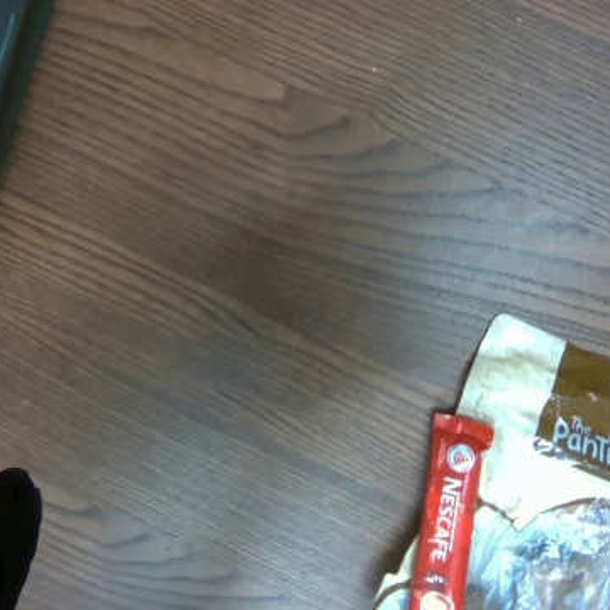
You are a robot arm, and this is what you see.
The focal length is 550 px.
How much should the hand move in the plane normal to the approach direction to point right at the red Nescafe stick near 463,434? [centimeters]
8.0 cm to the right, 12.8 cm down
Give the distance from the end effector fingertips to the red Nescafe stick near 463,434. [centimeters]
~23.1 cm
